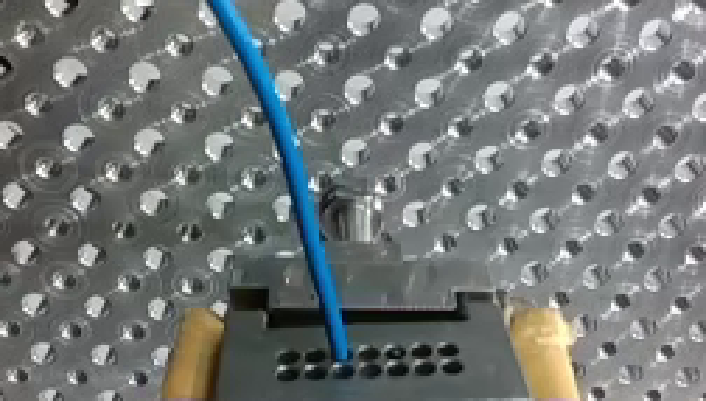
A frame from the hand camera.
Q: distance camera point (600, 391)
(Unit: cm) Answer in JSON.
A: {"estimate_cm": 29.4}
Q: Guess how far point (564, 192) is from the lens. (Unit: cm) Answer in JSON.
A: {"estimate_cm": 25.4}
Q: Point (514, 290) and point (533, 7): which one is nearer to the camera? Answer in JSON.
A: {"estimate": "point (533, 7)"}
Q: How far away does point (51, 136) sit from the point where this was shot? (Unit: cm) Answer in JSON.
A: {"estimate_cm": 24.5}
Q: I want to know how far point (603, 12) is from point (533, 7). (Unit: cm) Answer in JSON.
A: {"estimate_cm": 1.9}
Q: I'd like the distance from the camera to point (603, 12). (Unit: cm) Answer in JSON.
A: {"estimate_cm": 22.8}
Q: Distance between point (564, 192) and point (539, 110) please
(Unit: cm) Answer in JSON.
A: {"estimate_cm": 2.8}
